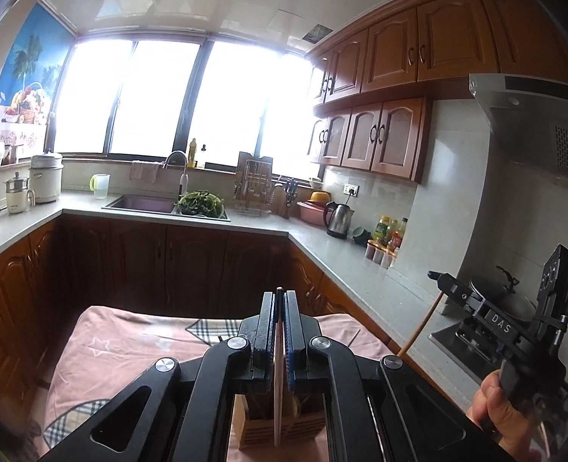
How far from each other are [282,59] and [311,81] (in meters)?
0.416

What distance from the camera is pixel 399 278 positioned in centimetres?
97.1

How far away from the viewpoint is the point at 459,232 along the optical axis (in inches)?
28.28

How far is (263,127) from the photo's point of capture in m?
1.905

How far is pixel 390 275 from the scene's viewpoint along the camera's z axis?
1027 mm

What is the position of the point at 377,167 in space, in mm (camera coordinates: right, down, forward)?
(490, -333, 1129)

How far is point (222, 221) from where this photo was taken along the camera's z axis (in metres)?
1.327

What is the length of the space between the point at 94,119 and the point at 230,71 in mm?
1271

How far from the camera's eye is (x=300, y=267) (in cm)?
123.1

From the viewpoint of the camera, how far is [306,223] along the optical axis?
1770mm

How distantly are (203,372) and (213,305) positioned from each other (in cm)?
149.1

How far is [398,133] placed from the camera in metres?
1.002

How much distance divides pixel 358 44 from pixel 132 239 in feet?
5.923

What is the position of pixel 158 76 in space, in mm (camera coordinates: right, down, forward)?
(-1051, -1333, 1465)

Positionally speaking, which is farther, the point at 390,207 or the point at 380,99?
the point at 390,207

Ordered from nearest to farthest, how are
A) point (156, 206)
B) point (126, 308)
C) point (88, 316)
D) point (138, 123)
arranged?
point (88, 316) → point (126, 308) → point (156, 206) → point (138, 123)

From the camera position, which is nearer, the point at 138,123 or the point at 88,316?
the point at 88,316

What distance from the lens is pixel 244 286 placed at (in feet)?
4.741

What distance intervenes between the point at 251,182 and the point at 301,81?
3.794ft

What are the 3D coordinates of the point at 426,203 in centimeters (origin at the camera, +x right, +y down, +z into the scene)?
(62.8, -12.6, 89.1)

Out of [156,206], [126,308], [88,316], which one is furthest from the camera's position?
[156,206]

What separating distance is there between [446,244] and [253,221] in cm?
111.2
